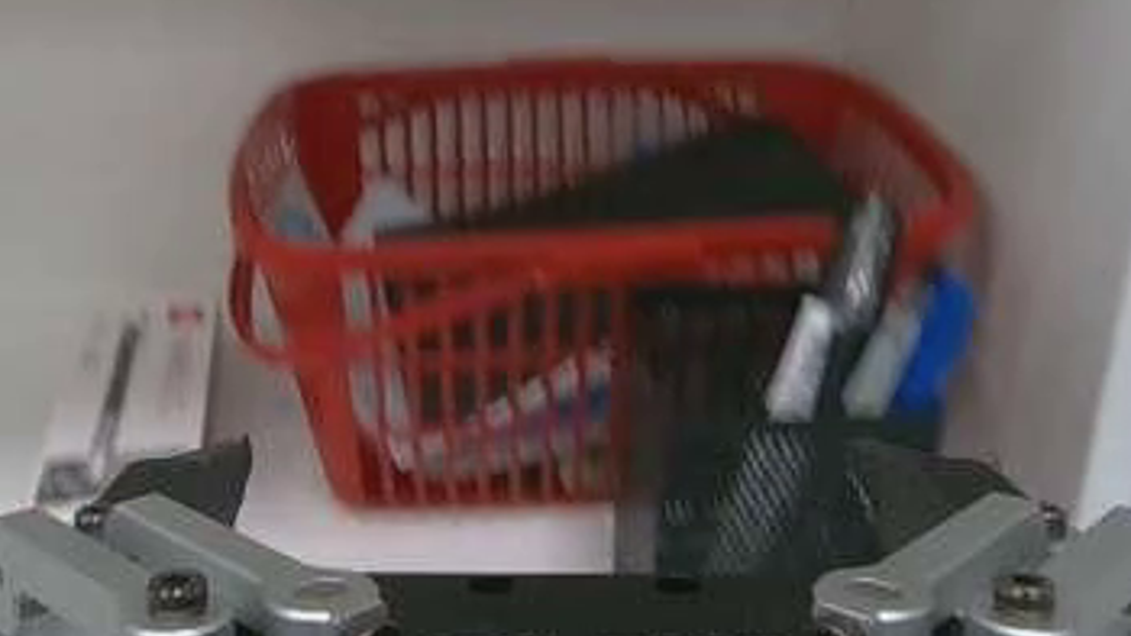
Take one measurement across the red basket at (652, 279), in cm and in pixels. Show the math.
Real size ≈ 23.3 cm
Endpoints: (230, 288), (921, 274)
Size in pixels = √((921 − 230)² + (288 − 274)²) = 691 px
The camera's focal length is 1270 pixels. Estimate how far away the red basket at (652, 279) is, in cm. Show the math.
Distance from the camera = focal length × real size ÷ size in pixels = 1270 × 23.3 ÷ 691 = 42.8 cm
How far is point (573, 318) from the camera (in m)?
0.40
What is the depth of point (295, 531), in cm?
44.1
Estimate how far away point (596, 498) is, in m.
0.45
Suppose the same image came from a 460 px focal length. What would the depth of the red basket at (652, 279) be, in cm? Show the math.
Distance from the camera = focal length × real size ÷ size in pixels = 460 × 23.3 ÷ 691 = 15.5 cm
